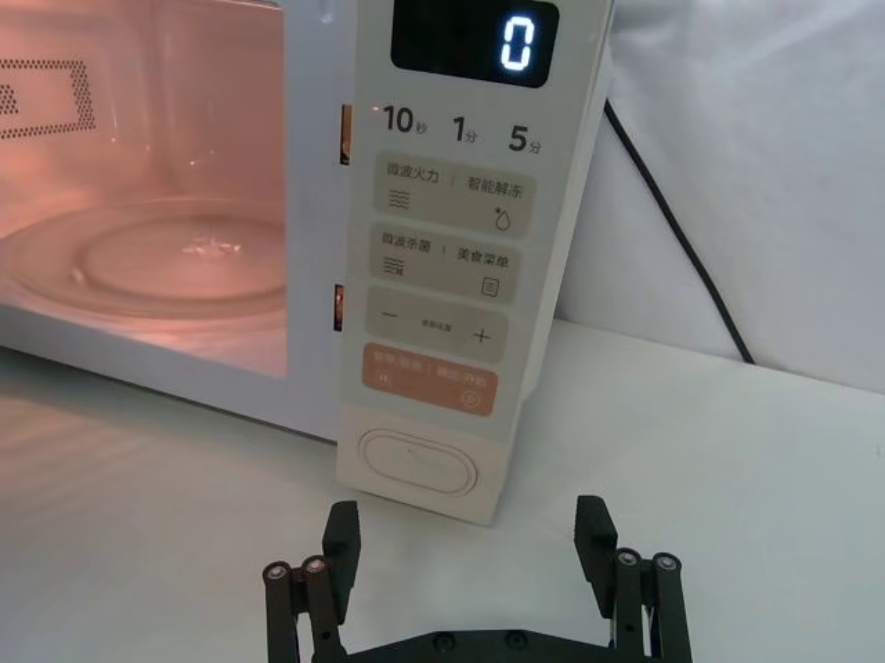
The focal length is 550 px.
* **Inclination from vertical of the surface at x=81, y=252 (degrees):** 88
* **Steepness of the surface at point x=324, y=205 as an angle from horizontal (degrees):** 90
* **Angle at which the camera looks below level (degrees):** 26
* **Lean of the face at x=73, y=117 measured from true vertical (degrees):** 3
